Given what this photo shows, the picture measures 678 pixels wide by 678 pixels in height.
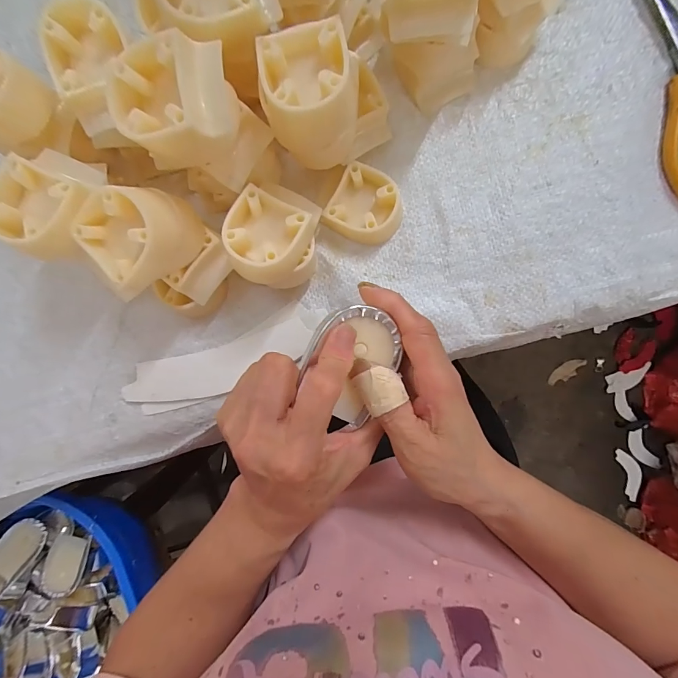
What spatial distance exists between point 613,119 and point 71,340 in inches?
17.30

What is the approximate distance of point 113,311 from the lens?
0.278 metres

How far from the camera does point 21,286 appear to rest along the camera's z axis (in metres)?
0.284

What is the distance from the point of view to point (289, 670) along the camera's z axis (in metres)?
0.168

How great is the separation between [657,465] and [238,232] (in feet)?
3.964

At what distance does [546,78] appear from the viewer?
0.857 feet

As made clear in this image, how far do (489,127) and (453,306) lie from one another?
13.5 cm

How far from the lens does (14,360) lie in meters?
0.282

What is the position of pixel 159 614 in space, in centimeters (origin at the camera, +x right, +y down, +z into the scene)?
(-11.1, 17.0, 21.9)

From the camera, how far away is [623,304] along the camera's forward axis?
0.856 feet

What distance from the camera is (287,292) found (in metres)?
0.271

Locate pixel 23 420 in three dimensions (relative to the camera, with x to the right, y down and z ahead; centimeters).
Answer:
(-24.6, 6.4, 27.7)

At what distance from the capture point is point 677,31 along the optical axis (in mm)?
248

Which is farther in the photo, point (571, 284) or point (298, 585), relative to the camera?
point (571, 284)

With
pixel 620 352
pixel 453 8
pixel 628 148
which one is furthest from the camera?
pixel 620 352

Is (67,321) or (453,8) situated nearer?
(453,8)

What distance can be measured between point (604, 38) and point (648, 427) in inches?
40.02

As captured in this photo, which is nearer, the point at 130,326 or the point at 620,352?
the point at 130,326

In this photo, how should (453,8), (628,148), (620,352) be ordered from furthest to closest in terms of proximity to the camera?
(620,352) → (628,148) → (453,8)

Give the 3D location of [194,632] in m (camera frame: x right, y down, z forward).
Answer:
(-0.085, 0.174, 0.210)

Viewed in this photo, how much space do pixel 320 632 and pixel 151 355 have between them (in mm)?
215

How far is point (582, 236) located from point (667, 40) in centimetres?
14.8

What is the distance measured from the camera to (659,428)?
909 millimetres
